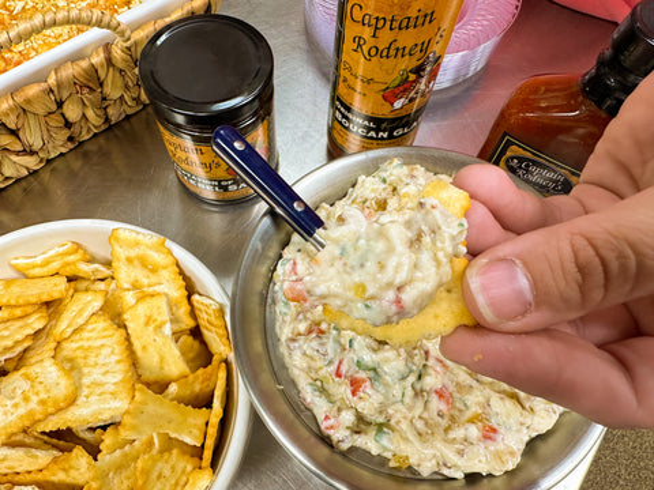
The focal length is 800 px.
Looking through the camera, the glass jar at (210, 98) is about 35cm away.
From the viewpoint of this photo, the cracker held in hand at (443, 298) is 31cm away.
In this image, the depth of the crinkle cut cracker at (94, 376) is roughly 37cm.
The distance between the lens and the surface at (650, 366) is 32cm.
